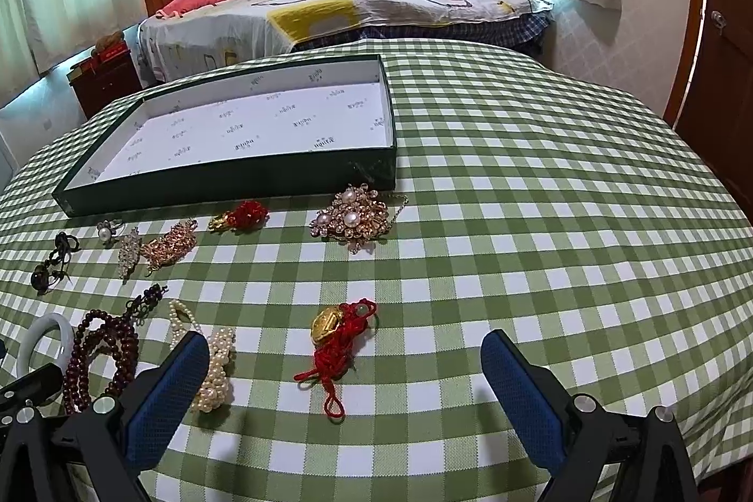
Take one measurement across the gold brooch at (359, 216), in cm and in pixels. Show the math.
Real size ≈ 4.0 cm
Edge pixels: (333, 199), (385, 233)
Size in pixels = √((385 - 333)² + (233 - 199)²) = 62 px
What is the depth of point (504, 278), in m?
0.17
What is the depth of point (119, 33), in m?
1.45
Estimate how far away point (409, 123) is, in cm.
28.7
